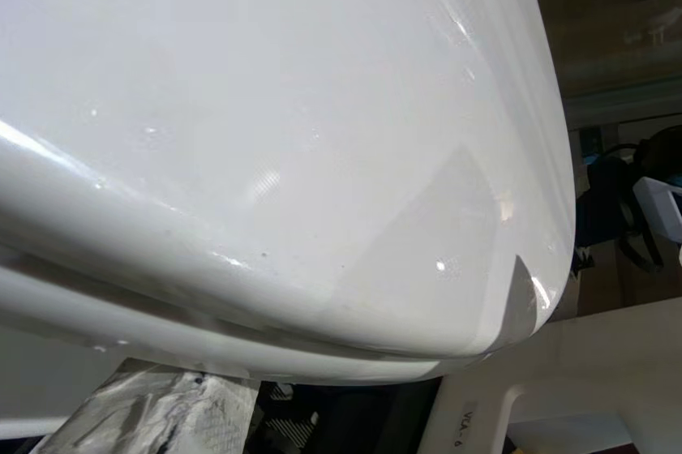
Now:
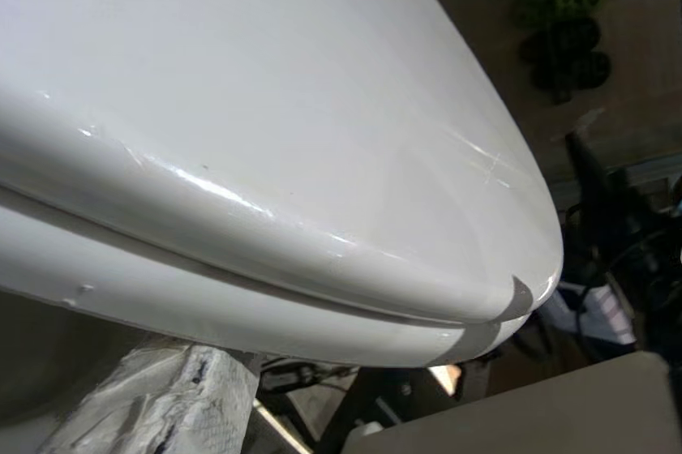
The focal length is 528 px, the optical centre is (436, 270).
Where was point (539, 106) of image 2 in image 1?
[620, 0]
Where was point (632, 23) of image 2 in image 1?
out of view
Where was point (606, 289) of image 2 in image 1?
out of view
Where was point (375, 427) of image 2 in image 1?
hidden
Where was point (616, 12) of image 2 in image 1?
out of view
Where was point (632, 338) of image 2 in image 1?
out of view
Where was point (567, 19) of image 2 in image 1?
out of view
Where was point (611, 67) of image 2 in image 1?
out of view
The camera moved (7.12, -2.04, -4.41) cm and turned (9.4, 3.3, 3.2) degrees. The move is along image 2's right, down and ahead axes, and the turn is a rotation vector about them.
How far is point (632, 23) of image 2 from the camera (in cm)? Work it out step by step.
In image 1: out of view, so can't triangulate
Depth ≈ 154.0 cm
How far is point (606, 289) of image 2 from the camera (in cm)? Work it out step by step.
In image 1: out of view, so can't triangulate
Depth ≈ 55.4 cm
